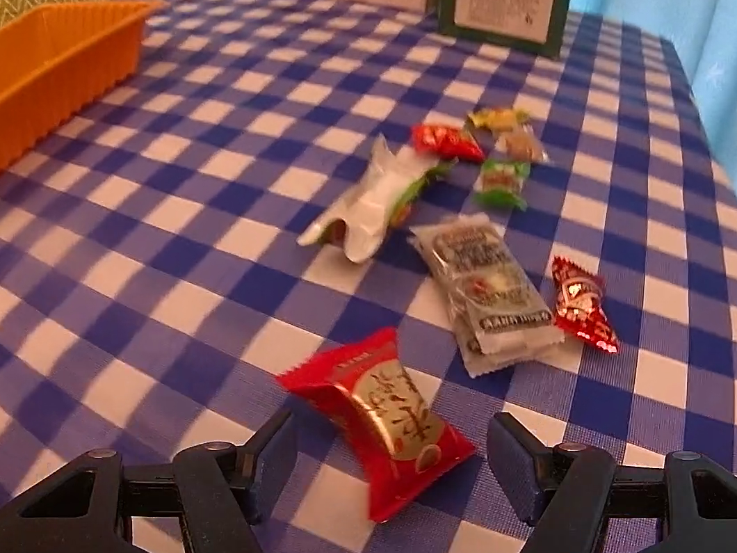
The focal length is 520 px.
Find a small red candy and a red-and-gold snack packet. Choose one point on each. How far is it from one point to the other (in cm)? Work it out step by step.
Small red candy: at (582, 305), depth ≈ 22.8 cm
Red-and-gold snack packet: at (386, 419), depth ≈ 17.3 cm
Difference in the image plane ≈ 9.7 cm
Depth difference = 22.8 − 17.3 = 5.5 cm
Total distance = √(difference in the image plane² + depth difference²) = √(9.7² + 5.5²) = 11.2 cm
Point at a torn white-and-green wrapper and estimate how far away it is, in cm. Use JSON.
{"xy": [375, 204], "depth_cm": 26.3}
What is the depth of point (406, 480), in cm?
17.2
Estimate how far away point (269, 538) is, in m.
0.170
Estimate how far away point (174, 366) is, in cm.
21.8
